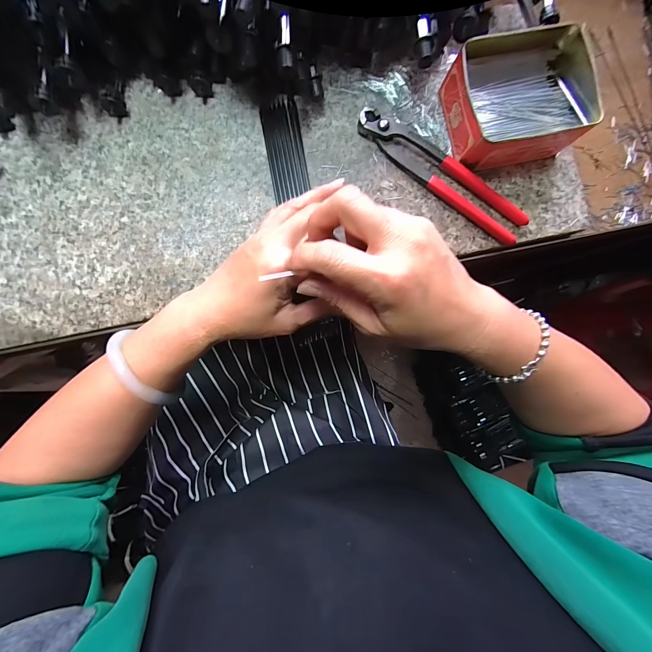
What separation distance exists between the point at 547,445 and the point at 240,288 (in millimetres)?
289

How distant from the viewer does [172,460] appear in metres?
0.393

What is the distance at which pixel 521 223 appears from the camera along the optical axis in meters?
0.299

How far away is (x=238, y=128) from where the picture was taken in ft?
0.960

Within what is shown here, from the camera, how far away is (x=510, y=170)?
1.010 ft

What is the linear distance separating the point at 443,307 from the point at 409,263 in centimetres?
3.6

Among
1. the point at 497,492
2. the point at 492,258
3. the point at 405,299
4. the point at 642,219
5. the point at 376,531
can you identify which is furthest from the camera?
the point at 492,258

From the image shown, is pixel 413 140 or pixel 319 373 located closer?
pixel 413 140

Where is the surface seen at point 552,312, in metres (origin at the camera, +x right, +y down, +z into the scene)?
(0.898, -0.055, 1.162)

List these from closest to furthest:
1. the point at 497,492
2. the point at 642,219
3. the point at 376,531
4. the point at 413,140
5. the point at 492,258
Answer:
the point at 376,531 → the point at 497,492 → the point at 413,140 → the point at 642,219 → the point at 492,258

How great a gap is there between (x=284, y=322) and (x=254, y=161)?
0.181 meters

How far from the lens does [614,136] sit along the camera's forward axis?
13.49 inches

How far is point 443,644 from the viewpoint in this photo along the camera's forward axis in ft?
0.515

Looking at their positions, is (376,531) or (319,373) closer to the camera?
(376,531)

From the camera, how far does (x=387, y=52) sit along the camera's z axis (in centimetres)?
30.9

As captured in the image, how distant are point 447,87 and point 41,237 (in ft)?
1.377

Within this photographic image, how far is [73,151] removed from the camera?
11.08 inches

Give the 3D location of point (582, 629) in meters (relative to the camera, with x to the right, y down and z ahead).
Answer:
(0.138, 0.163, 0.157)

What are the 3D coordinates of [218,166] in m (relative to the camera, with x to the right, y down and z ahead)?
(-0.106, -0.158, 0.290)

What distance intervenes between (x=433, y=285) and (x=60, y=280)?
0.333 meters

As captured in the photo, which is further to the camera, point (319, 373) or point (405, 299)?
point (319, 373)

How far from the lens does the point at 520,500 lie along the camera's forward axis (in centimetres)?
22.7

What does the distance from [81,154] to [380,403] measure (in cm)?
47.0
